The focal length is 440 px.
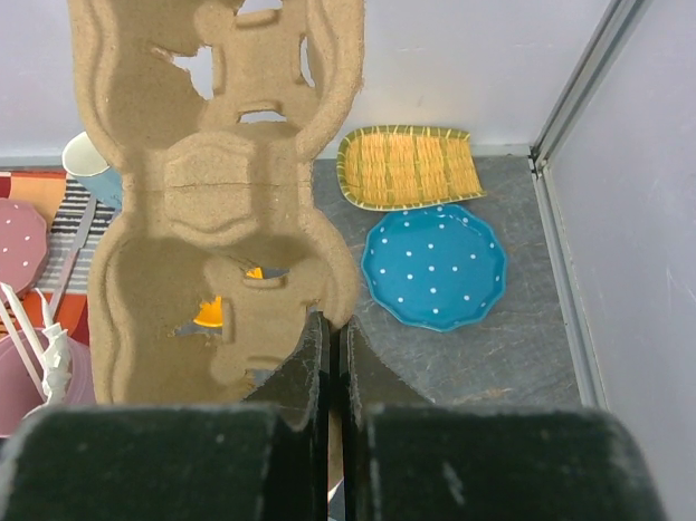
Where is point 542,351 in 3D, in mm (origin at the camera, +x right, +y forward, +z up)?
(253, 568, -119)

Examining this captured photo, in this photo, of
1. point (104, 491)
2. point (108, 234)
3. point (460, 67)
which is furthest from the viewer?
point (460, 67)

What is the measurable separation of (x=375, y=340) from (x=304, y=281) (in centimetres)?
42.5

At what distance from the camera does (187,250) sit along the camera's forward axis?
170 mm

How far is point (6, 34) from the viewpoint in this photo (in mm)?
548

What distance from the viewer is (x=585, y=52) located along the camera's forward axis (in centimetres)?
56.4

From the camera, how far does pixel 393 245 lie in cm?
62.9

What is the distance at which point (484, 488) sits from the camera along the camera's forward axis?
0.030m

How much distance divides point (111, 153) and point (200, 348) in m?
0.084

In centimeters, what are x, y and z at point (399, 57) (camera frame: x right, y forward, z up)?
(6.8, 58.2, 27.1)

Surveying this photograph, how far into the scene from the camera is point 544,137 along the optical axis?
0.693m

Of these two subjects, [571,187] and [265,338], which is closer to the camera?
[265,338]

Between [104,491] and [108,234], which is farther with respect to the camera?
[108,234]

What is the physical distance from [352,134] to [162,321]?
575mm

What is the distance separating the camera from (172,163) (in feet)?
0.465

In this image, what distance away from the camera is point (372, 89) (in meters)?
0.630

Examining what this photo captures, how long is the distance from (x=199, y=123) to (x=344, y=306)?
0.345 feet

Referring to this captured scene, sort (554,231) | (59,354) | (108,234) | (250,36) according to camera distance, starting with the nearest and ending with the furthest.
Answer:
(108,234) < (250,36) < (59,354) < (554,231)

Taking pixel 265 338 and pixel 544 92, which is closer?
pixel 265 338

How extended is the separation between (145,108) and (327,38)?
7.7 centimetres

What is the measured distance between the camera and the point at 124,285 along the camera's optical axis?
156 mm

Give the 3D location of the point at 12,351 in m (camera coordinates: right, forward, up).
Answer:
(-0.348, 0.445, -0.095)

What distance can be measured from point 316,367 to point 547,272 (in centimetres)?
59.5
